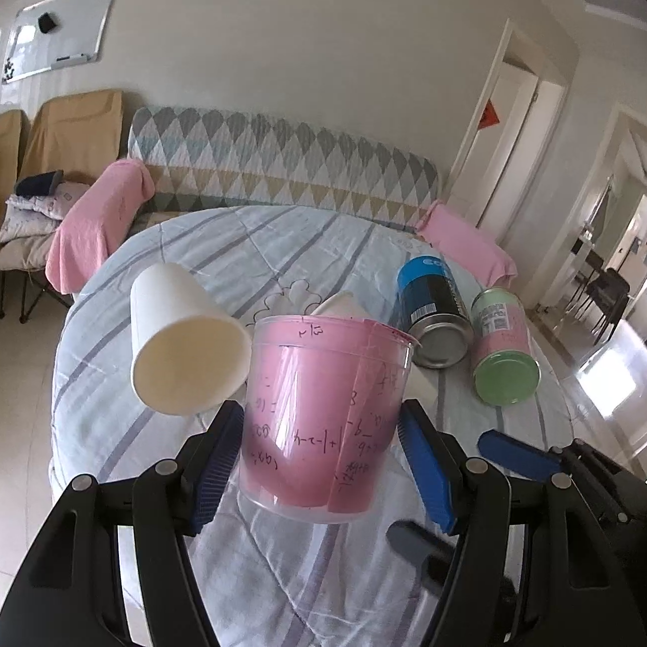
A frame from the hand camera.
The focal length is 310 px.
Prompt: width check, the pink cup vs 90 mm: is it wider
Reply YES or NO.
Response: NO

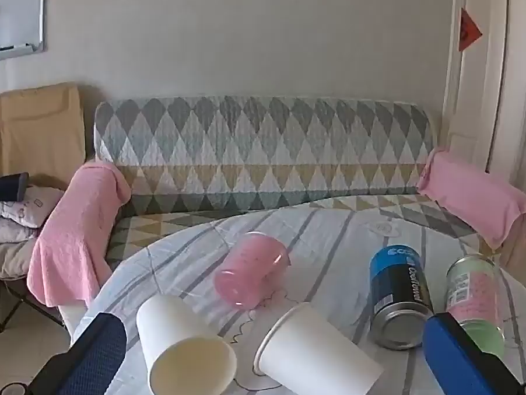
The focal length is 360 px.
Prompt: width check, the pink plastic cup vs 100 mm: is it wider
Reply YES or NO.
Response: NO

